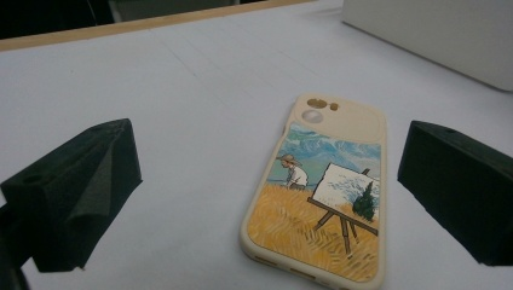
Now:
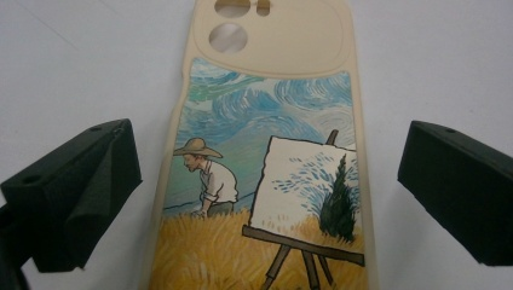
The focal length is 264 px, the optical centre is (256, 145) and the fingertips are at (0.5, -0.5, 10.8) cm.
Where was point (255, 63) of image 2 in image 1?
[326, 130]
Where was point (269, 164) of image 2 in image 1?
[327, 174]
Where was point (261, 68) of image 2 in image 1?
[329, 132]
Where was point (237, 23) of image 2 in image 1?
[318, 111]
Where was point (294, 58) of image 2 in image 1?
[348, 132]
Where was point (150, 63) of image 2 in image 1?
[266, 122]
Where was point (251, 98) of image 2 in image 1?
[321, 144]
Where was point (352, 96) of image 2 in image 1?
[381, 156]
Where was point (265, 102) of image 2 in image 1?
[329, 147]
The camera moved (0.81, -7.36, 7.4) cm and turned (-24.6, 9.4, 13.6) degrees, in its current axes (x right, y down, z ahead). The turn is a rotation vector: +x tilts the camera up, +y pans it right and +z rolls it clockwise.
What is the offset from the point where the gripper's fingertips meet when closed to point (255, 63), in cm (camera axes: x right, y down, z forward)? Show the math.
Match in image 1: (326, 130)
Lens distortion: small
Corrected for the turn = (326, 130) rotated by (24.6, -9.4, -13.6) degrees = (267, -5)
Parallax in y = -5 - 63 = -68 px
Pixels from centre = -5 - 145 = -150 px
Depth = (focal length * move down - pixels from centre * move ahead) / parallax = (264 * (-7.36) - (-150) * 7.4) / (-68) = (-1943.04 - (-1110)) / (-68) = -833.04 / (-68) = 12.3 cm
Right of the camera = (x - centre x) * depth / focal length = (255 - 256) * 12.3 / 264 = 0.0 cm
Down from the camera = (y - centre y) * depth / focal length = (63 - 145) * 12.3 / 264 = -3.8 cm
Offset = (right, down, depth) - fingertips = (0.0, -3.8, 12.3) - (0.5, -0.5, 10.8) = (-0.5, -3.3, 1.5) cm
Between the fingers? no
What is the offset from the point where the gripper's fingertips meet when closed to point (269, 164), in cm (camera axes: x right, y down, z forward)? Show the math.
Match in image 1: (327, 174)
Lens distortion: small
Corrected for the turn = (327, 174) rotated by (24.6, -9.4, -13.6) degrees = (276, 46)
Parallax in y = 46 - 164 = -118 px
Pixels from centre = 46 - 145 = -99 px
Depth = (focal length * move down - pixels from centre * move ahead) / parallax = (264 * (-7.36) - (-99) * 7.4) / (-118) = (-1943.04 - (-732.6)) / (-118) = -1210.44 / (-118) = 10.3 cm
Right of the camera = (x - centre x) * depth / focal length = (269 - 256) * 10.3 / 264 = 0.5 cm
Down from the camera = (y - centre y) * depth / focal length = (164 - 145) * 10.3 / 264 = 0.7 cm
Offset = (right, down, depth) - fingertips = (0.5, 0.7, 10.3) - (0.5, -0.5, 10.8) = (0.0, 1.2, -0.5) cm
Between the fingers? maybe
